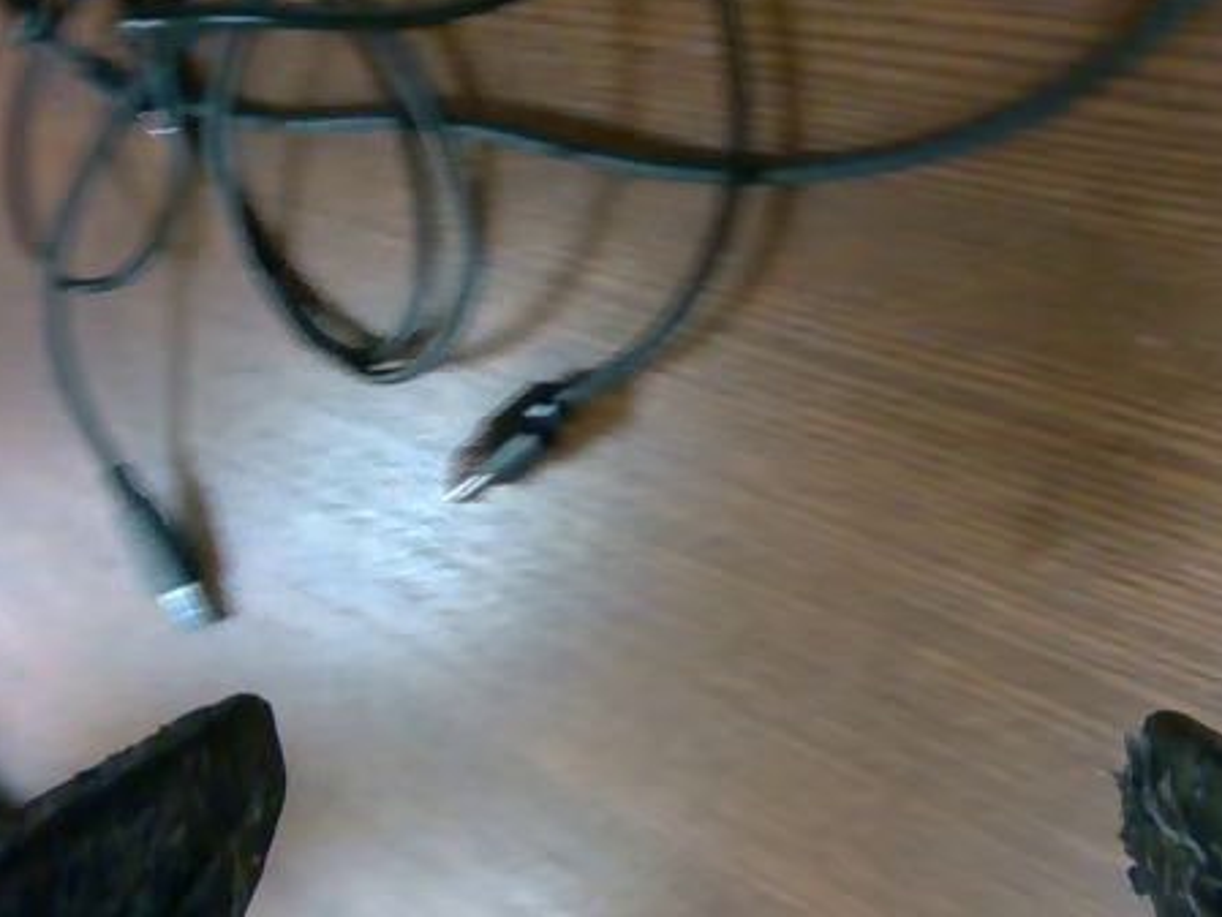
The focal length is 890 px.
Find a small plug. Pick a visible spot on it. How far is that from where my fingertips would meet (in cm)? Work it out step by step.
Where the fingertips would meet: pixel (711, 748), depth: about 9.5 cm
Small plug: pixel (161, 551), depth: about 24.2 cm
Forward = object depth - fingertip depth = 24.2 - 9.5 = 14.7 cm
Right of the fingertips: about -15.2 cm
Down from the fingertips: about 0.0 cm
Total distance = sqrt(forward^2 + right^2 + down^2) = sqrt(14.7^2 + (-15.2)^2 + 0.0^2) = 21.1 cm
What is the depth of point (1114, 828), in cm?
13.7
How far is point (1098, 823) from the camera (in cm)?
13.9
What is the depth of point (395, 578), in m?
0.206
